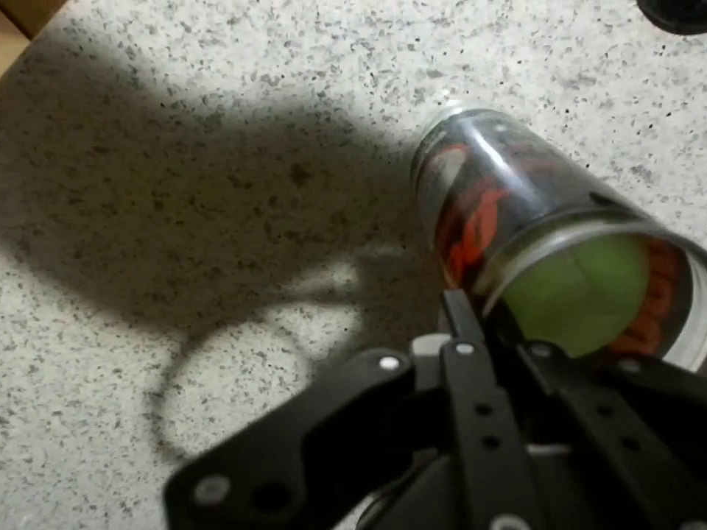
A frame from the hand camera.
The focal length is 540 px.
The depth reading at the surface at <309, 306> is 15.9 inches.
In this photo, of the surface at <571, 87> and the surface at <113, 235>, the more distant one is the surface at <113, 235>.
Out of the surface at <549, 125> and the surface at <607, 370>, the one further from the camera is the surface at <549, 125>.
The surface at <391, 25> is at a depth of 12.6 inches.
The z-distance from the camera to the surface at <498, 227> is 6.7 inches.
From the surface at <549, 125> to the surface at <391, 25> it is 4.6 inches.
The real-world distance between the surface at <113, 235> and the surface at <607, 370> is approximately 14.0 inches.
